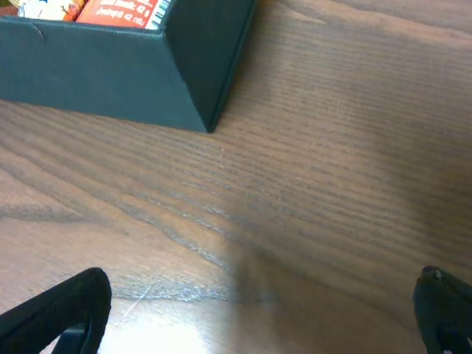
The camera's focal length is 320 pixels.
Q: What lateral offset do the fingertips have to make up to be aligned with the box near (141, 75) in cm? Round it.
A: Left 6 cm
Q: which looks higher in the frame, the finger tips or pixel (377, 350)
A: The finger tips
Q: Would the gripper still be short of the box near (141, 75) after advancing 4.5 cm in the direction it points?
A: Yes
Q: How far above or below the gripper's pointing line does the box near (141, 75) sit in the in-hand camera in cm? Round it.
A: Up 5 cm
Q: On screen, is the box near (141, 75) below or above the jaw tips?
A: Above
